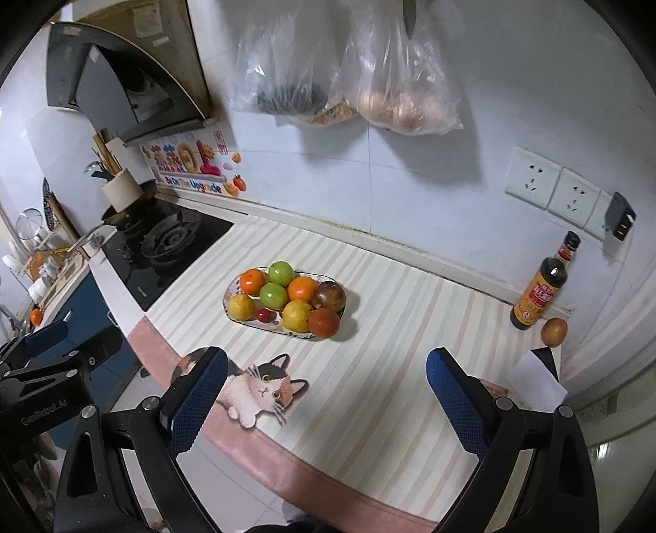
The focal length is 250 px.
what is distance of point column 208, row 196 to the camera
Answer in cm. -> 87.2 cm
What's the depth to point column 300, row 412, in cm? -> 39.5 cm
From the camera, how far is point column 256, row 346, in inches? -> 19.3 in
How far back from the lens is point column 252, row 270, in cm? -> 54.9 cm
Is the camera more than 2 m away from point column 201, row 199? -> no
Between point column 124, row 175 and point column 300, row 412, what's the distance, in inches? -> 42.6 in
